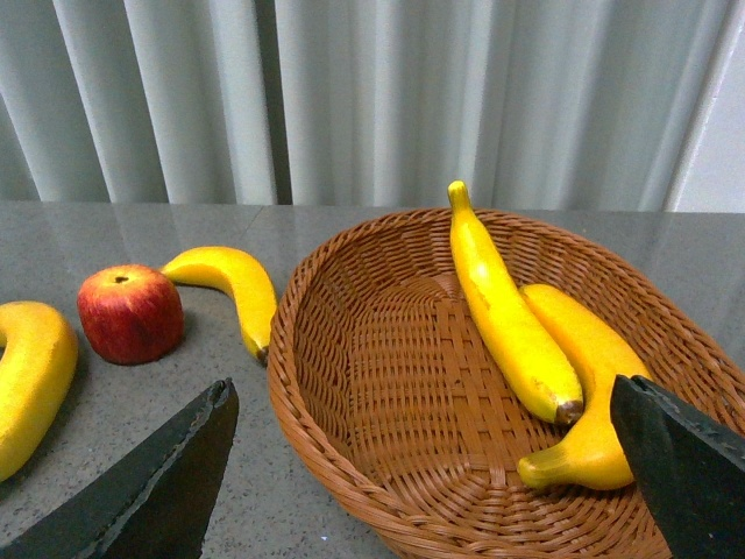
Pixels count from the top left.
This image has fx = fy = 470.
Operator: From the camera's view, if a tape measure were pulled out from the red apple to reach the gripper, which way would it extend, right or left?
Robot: right
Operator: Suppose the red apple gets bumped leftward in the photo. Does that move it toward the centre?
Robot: no
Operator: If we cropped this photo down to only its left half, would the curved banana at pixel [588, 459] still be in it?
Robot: no
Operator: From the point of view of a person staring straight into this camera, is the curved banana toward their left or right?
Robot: left
